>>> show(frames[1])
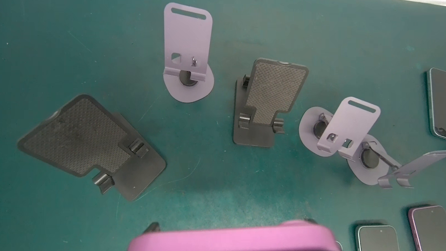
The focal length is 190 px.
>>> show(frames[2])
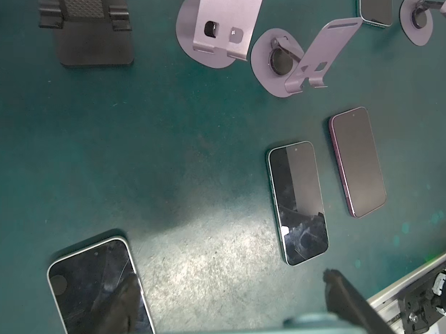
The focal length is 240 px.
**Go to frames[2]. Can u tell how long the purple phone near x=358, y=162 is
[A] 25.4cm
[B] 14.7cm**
B

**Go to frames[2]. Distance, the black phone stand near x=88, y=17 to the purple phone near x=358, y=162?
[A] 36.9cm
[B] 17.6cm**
A

